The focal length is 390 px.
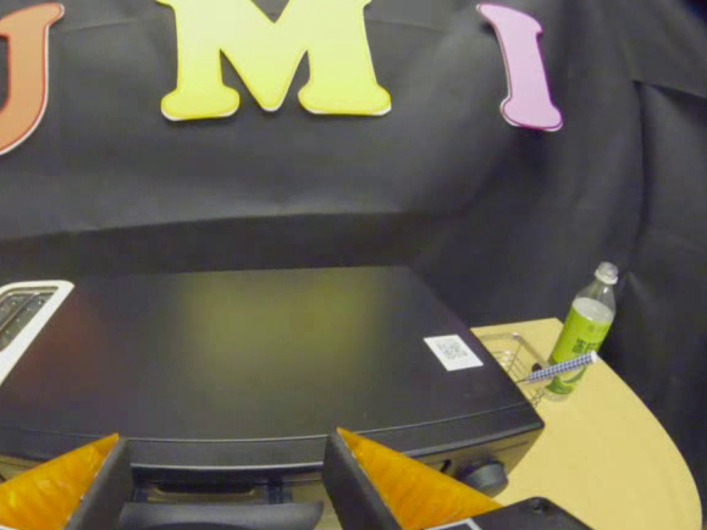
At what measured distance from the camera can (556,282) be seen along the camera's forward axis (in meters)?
0.820

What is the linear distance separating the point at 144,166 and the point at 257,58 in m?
0.259

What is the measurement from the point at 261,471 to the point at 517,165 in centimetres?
73.5

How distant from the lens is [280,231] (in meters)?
0.587

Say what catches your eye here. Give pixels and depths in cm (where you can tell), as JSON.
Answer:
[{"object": "black toaster oven", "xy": [242, 357], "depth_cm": 22.8}, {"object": "green bottle", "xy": [583, 326]}, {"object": "light wooden table", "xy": [607, 453]}, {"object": "clear wire rack", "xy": [515, 351]}]

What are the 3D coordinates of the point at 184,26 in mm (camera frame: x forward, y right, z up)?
(453, -213, 428)

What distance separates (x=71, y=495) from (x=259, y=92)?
23.17 inches

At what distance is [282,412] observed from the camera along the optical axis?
0.185 m

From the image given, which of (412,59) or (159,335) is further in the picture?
(412,59)

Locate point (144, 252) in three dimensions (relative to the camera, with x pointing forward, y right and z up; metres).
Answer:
(0.525, -0.306, 0.025)

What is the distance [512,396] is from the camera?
0.214m

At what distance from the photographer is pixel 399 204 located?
63.9 cm

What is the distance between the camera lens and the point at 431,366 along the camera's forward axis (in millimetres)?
237

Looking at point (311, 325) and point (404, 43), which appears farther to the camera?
point (404, 43)

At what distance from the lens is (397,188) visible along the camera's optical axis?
2.070 ft

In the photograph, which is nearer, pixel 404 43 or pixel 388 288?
pixel 388 288

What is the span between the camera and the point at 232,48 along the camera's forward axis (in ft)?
1.605

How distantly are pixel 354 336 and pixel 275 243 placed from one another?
1.177ft
